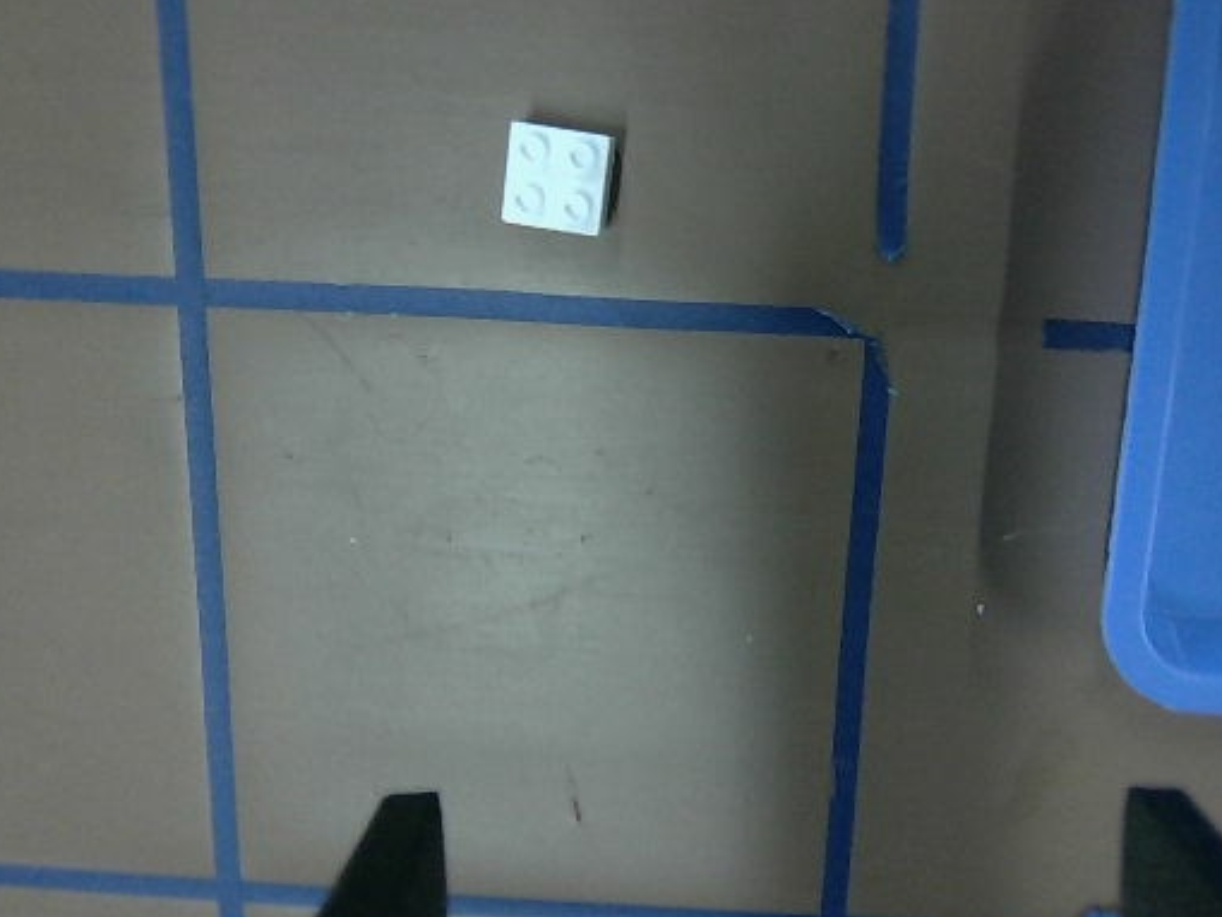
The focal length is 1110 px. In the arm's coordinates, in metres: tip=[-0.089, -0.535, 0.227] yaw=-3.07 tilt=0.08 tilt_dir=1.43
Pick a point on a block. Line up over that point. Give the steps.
Block: pixel (560, 169)
Where the gripper would land: (753, 433)
Error right in the image ~ -0.062 m
Error up in the image ~ 0.094 m
Image right, in the arm's axes = (cos(yaw), sin(yaw)) = (cos(-3.07), sin(-3.07)) = (-0.997, -0.072)
Image up, in the arm's axes = (-sin(yaw), cos(yaw)) = (0.072, -0.997)
Move = error right * image right + error up * image up = -0.062 * (-0.997, -0.072) + 0.094 * (0.072, -0.997) = (0.069, -0.089) m
New position = tip + move = (-0.089, -0.535) + (0.069, -0.089) = (-0.020, -0.624) m
Length of the move = sqrt(0.069**2 + (-0.089)**2) = 0.113 m
Already lined up (within 0.02 m)? 0.113 >= 0.02, so no
